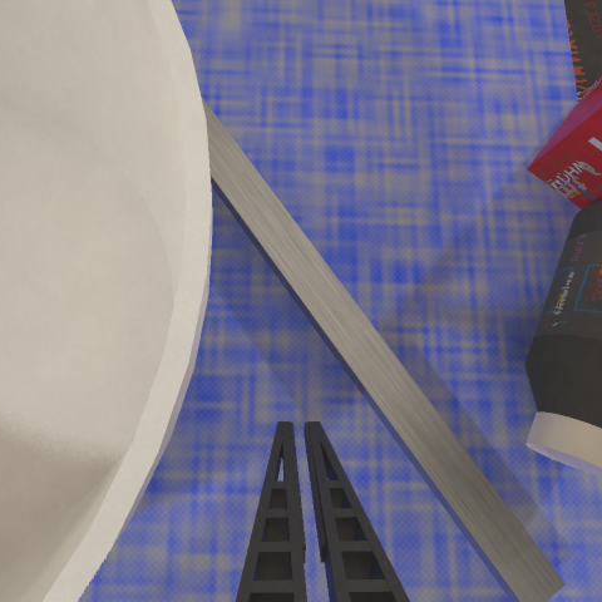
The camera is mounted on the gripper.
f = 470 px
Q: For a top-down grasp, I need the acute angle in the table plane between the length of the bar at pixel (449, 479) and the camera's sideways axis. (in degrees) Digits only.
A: 54
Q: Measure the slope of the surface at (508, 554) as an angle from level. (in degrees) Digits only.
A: 0
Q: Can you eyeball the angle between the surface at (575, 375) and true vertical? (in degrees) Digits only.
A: 36
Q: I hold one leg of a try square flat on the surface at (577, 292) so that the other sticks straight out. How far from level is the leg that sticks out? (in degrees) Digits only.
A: 25
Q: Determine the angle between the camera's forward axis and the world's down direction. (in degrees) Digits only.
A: 13
